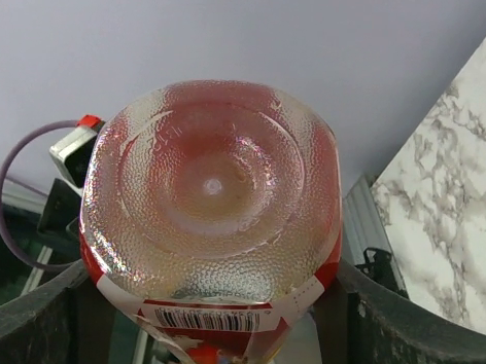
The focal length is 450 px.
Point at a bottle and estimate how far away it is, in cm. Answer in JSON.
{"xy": [211, 211], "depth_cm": 10.4}
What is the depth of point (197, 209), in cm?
10.4
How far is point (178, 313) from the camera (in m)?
0.099
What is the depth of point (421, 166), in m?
0.714
